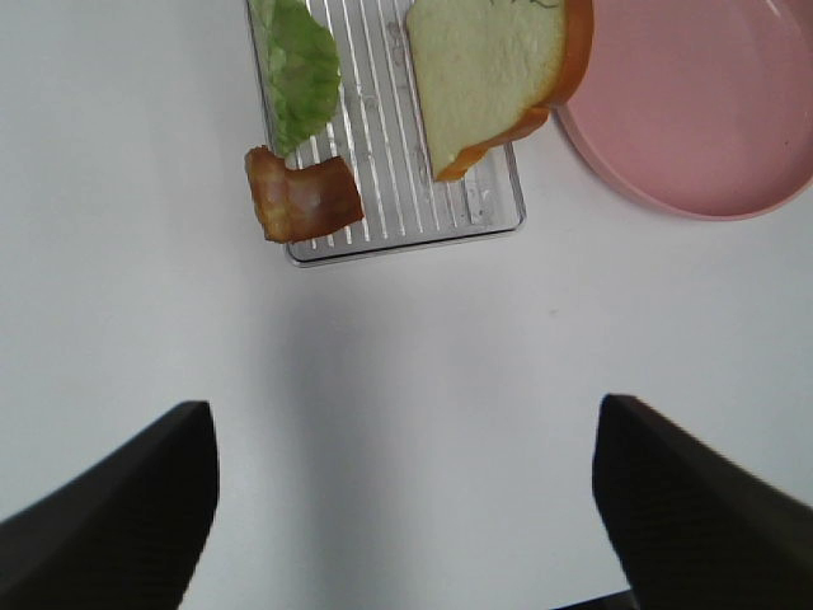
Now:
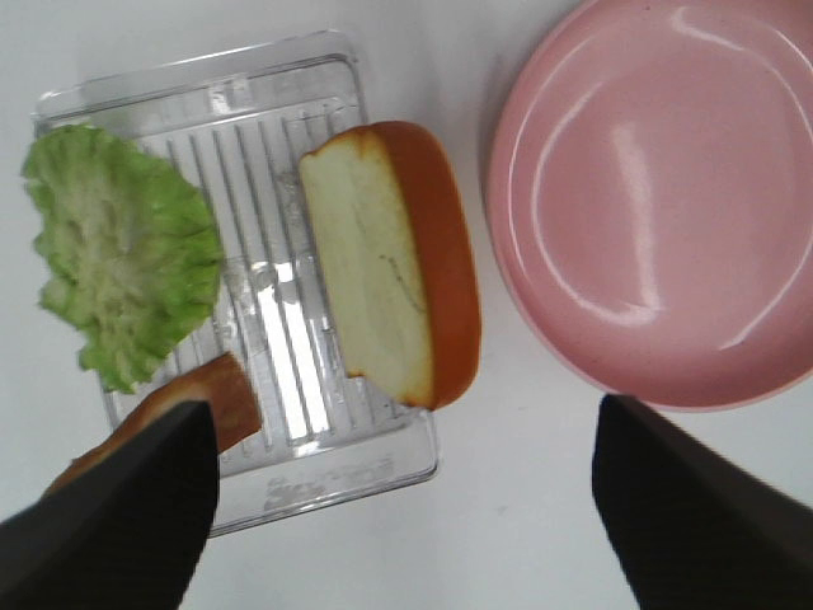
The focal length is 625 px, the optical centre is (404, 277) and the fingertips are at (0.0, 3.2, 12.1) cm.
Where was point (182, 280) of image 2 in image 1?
[310, 91]
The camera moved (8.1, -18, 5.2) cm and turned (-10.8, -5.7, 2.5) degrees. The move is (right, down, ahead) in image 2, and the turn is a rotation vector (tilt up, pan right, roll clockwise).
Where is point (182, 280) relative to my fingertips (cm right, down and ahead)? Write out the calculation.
Match in image 1: (310, 91)
Lens distortion: small
Without the rotation = (310, 91) rotated by (10.8, 5.7, -2.5) degrees = (357, -40)
Shift in y = -40 - 280 = -320 px
Pixels from centre = -40 - 277 = -317 px
Depth = (focal length * move down - pixels from centre * move ahead) / shift = (625 * (-18) - (-317) * 5.2) / (-320) = (-11250 - (-1648.4)) / (-320) = -9601.6 / (-320) = 30.0 cm
Right of the camera = (x - centre x) * depth / focal length = (182 - 404) * 30.0 / 625 = -10.7 cm
Down from the camera = (y - centre y) * depth / focal length = (280 - 277) * 30.0 / 625 = 0.1 cm
From the fingertips = (right, down, depth) - fingertips = (-10.7, 0.1, 30.0) - (0.0, 3.2, 12.1) = (-10.7, -3.1, 17.9) cm
Is that point where the fingertips would close? no
